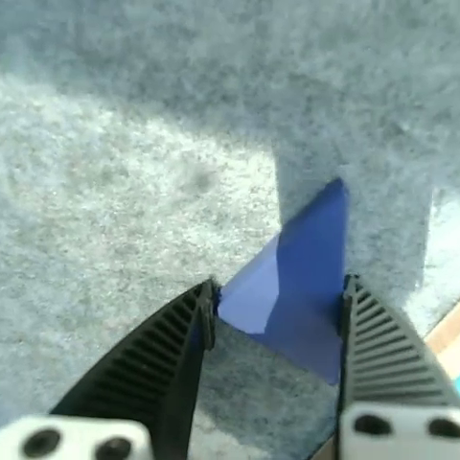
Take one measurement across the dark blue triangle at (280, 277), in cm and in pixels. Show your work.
Real span ≈ 2.8 cm
Edges: (235, 275), (343, 281)
Span in the image = √((343 - 235)² + (281 - 275)²) = 108 px
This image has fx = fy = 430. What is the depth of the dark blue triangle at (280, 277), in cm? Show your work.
Distance = focal length × real span / span in the image = 430 × 2.8 / 108 = 11.1 cm
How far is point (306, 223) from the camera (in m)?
0.100
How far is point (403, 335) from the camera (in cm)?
9.6
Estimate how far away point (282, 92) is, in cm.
9.3
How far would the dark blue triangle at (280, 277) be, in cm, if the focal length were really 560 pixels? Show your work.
Distance = focal length × real span / span in the image = 560 × 2.8 / 108 = 14.5 cm
